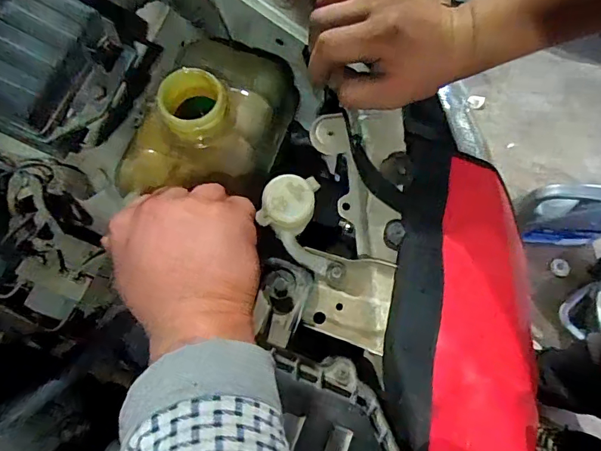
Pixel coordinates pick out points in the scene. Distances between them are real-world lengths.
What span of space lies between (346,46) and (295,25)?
7.0cm

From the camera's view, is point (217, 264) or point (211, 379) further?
point (217, 264)

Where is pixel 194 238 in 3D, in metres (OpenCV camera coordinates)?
(-0.063, 0.008, 0.260)

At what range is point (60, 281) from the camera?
1.755 feet

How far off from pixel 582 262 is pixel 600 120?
0.448 metres

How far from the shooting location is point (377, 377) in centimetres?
37.0

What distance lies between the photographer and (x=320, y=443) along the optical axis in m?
0.290

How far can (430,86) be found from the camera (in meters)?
0.339

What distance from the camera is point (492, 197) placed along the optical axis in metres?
0.395

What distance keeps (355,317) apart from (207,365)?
0.176 metres

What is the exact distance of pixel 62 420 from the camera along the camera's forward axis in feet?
1.792

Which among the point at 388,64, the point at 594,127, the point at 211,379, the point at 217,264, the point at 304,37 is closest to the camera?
the point at 211,379

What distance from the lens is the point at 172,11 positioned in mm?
415

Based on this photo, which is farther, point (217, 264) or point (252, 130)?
point (252, 130)

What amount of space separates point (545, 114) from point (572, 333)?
62.6 cm

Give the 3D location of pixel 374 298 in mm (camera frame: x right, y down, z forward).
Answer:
(60, 59, 357)

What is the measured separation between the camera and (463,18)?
0.328 meters

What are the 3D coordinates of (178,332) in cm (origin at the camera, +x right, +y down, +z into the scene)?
(-6.7, 5.9, 24.1)

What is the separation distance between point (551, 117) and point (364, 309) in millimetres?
1207

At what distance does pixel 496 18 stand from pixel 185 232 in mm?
269

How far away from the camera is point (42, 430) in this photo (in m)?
0.521

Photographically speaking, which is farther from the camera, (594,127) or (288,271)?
(594,127)

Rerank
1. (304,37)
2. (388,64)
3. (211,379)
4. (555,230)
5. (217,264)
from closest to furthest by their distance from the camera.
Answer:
(211,379) < (217,264) < (388,64) < (304,37) < (555,230)
